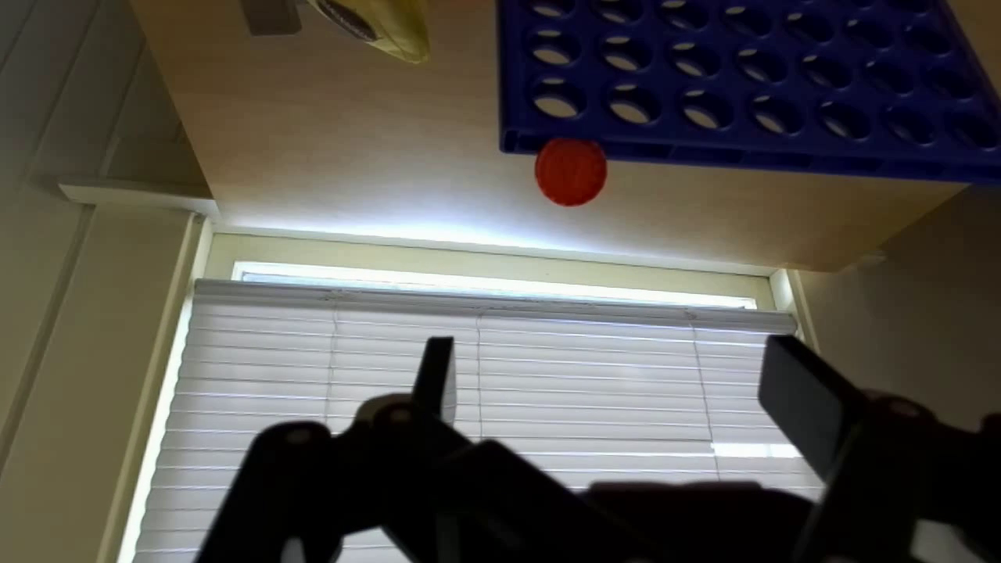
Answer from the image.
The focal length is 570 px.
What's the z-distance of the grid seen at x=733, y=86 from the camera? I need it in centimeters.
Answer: 27.2 centimeters.
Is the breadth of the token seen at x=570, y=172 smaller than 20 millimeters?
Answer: Nope.
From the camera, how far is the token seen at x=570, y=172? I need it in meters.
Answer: 0.243 meters.
